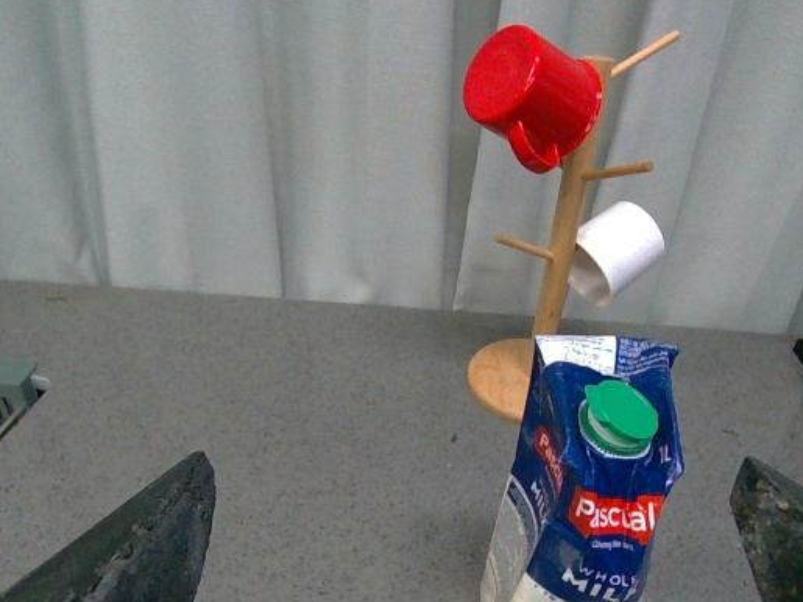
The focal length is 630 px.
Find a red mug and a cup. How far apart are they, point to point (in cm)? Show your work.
Red mug: at (530, 92), depth ≈ 39.0 cm
Cup: at (621, 240), depth ≈ 51.3 cm
Offset across the image ≈ 12.0 cm
Depth offset = 51.3 - 39.0 = 12.3 cm
Straight-line distance = sqrt(offset across the image^2 + depth offset^2) = sqrt(12.0^2 + 12.3^2) = 17.2 cm
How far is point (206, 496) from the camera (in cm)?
9.7
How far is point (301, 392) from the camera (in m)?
0.571
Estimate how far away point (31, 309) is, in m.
0.665
